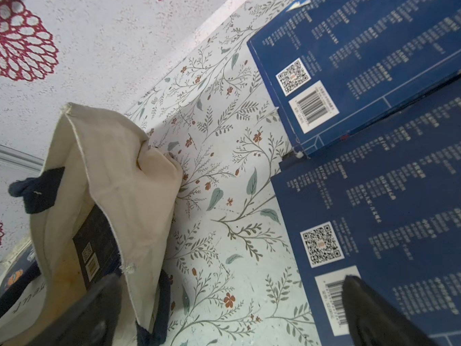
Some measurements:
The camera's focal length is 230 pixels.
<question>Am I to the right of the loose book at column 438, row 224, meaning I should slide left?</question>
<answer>No</answer>
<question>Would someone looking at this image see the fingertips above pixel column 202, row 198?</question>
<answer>No</answer>
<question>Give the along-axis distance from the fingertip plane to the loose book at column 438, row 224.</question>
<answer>41 mm</answer>
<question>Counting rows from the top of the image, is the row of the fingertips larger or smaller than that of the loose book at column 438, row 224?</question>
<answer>Larger</answer>
